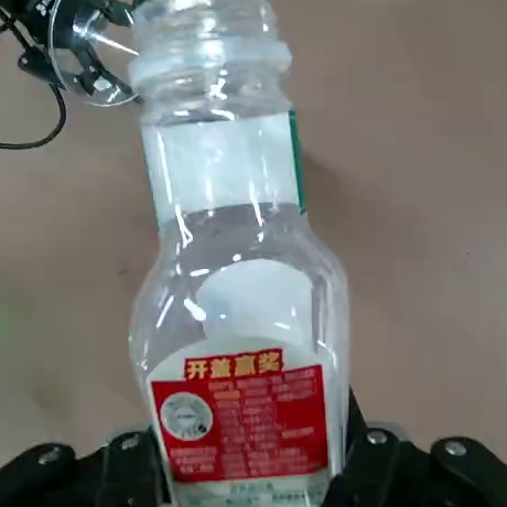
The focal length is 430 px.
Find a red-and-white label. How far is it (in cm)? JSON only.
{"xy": [244, 418], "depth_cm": 10.1}
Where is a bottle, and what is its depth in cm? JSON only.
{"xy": [239, 327], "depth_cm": 10.0}
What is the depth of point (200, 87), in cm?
10.2
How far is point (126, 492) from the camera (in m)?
0.080
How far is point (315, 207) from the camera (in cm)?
65.0
